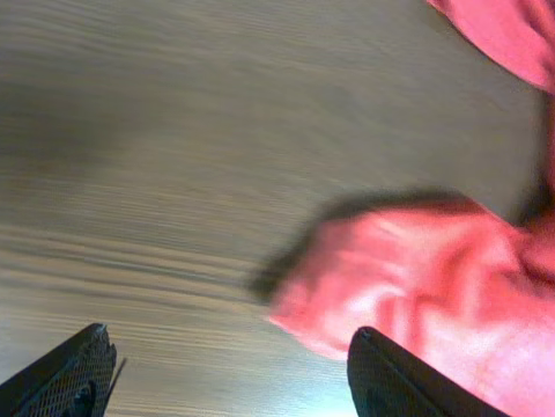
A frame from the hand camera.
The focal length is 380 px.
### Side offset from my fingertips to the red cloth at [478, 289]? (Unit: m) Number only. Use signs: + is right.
+0.167

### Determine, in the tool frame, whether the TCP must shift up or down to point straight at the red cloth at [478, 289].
down

